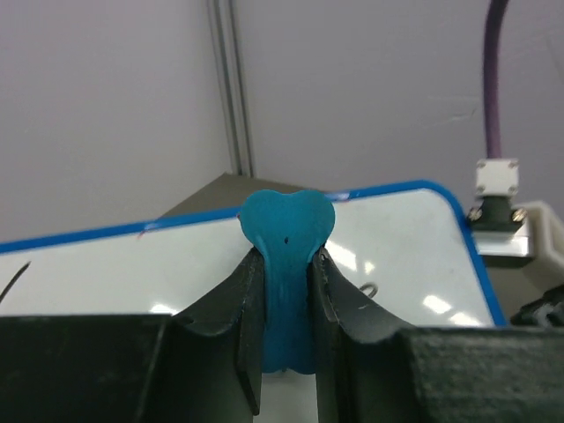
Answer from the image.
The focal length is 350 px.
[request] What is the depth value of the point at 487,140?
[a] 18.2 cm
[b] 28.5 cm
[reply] [a] 18.2 cm
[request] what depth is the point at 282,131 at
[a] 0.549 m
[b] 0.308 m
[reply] [a] 0.549 m
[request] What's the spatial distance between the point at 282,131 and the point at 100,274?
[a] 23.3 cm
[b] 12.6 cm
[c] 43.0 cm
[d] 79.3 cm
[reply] [c] 43.0 cm
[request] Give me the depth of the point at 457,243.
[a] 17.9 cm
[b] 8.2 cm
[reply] [a] 17.9 cm
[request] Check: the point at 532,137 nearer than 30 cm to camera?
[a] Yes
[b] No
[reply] [b] No
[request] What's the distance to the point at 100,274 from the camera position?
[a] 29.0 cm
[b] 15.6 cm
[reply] [b] 15.6 cm
